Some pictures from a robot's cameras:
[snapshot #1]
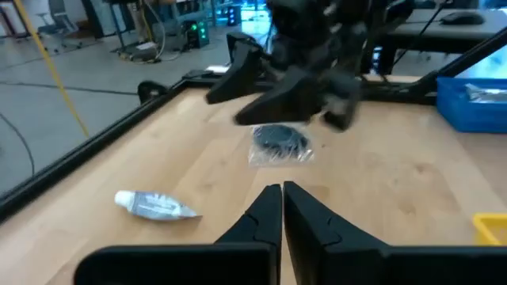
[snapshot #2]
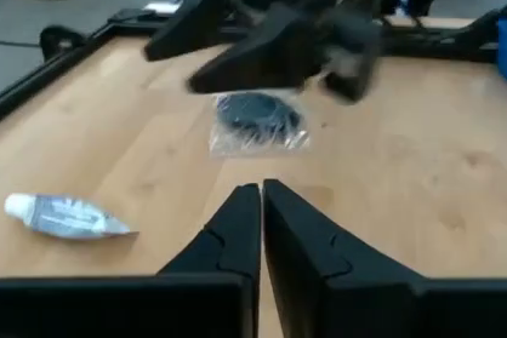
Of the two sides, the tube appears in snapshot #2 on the left.
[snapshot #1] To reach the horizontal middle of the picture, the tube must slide right.
